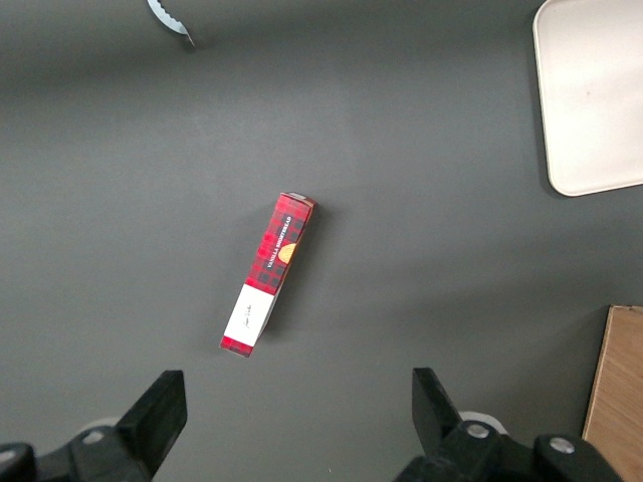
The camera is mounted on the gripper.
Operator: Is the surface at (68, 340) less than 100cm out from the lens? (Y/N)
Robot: Y
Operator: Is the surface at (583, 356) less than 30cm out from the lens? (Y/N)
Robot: N
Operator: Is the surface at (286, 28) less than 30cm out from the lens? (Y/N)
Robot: N
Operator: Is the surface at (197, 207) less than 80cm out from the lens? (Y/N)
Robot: Y
